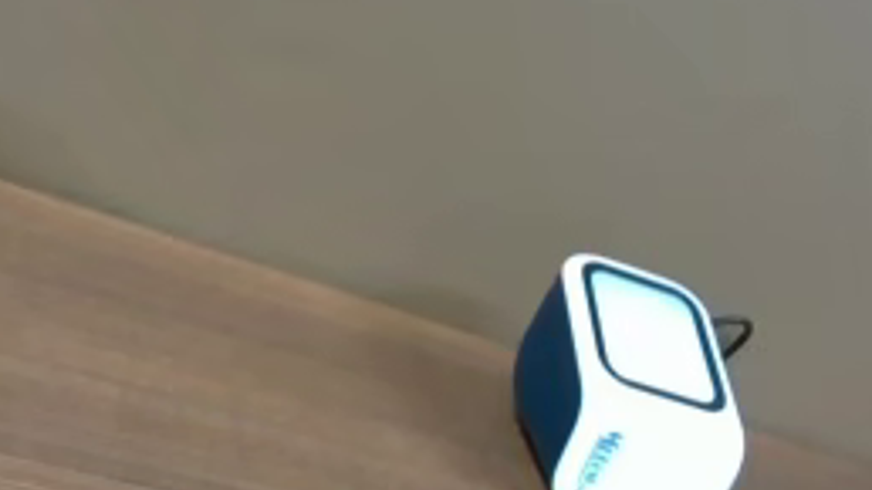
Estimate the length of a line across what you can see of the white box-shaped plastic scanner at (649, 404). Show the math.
True size ≈ 11.4 cm
Opposite edges: (516, 371), (745, 428)
Size in the image = √((745 - 516)² + (428 - 371)²) = 236 px
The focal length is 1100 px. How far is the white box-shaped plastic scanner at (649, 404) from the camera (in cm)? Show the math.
Distance = focal length × true size / size in the image = 1100 × 11.4 / 236 = 53.1 cm
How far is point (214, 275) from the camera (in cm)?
59.6
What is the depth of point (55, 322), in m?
0.49
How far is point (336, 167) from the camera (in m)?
0.61
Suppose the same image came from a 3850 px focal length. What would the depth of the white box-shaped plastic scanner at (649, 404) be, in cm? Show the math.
Distance = focal length × true size / size in the image = 3850 × 11.4 / 236 = 186.0 cm
